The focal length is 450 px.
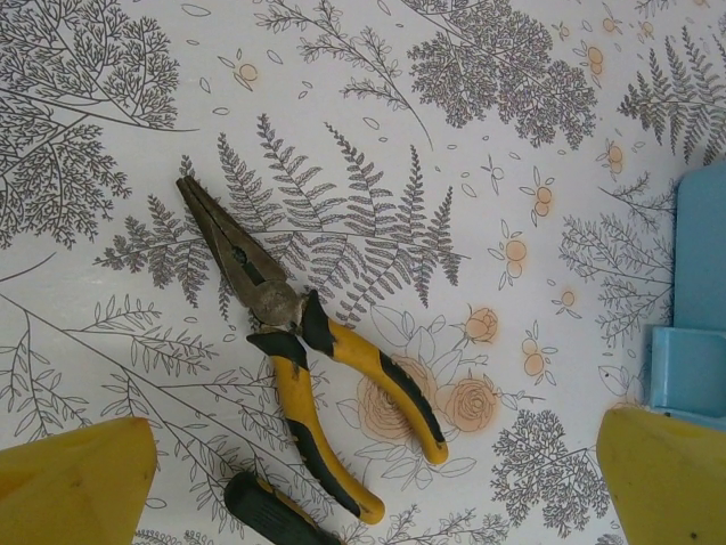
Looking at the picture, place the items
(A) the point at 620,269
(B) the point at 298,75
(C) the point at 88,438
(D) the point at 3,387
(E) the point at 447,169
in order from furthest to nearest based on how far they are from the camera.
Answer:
1. (A) the point at 620,269
2. (E) the point at 447,169
3. (B) the point at 298,75
4. (D) the point at 3,387
5. (C) the point at 88,438

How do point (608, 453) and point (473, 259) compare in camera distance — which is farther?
point (473, 259)

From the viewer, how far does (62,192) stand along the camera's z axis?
6.57 inches

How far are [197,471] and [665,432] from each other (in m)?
0.164

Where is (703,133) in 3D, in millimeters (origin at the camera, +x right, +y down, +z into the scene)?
(227, -92, 290)

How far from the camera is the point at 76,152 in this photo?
16.9 cm

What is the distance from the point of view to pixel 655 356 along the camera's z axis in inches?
9.89

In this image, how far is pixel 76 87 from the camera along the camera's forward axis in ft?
0.559

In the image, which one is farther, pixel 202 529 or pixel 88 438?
pixel 202 529

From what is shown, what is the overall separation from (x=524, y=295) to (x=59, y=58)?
23.2 cm

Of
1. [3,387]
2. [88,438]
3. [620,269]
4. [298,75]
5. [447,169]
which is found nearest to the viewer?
[88,438]

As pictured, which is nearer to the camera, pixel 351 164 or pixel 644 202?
pixel 351 164

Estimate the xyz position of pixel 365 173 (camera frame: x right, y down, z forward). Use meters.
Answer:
(0.001, -0.046, 0.208)

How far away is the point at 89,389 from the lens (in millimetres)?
166

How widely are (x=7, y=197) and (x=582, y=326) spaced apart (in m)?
0.273

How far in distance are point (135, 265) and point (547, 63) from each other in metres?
0.238

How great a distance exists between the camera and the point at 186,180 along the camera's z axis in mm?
176

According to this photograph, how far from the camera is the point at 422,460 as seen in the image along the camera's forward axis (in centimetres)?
21.0

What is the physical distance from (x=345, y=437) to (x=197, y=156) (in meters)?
0.137

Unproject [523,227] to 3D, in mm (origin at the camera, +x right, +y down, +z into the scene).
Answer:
(86, -24, 237)

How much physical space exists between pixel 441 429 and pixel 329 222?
4.42 inches

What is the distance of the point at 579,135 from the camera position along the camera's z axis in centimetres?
25.4

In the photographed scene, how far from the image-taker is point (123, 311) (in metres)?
0.172
